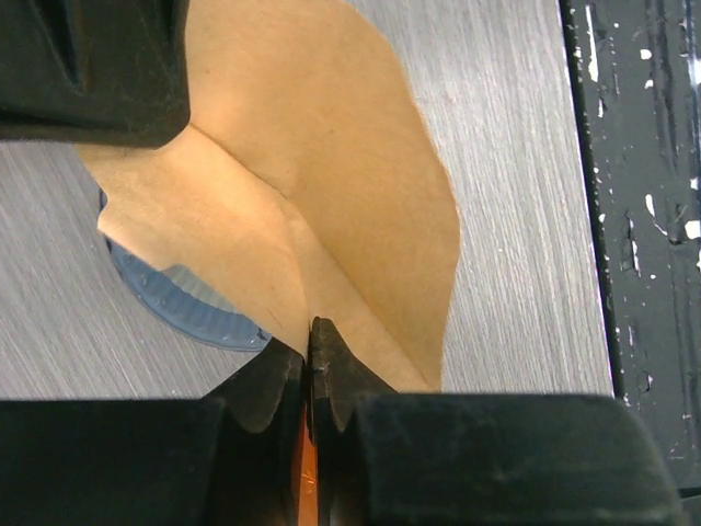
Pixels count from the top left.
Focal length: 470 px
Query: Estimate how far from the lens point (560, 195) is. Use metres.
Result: 0.305 m
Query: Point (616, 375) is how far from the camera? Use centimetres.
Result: 34.6 cm
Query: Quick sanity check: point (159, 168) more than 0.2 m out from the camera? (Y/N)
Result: N
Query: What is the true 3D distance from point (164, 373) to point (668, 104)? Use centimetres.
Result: 36.6 cm
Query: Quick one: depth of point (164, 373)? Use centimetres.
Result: 33.2 cm
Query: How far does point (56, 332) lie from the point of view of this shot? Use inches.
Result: 12.5 in
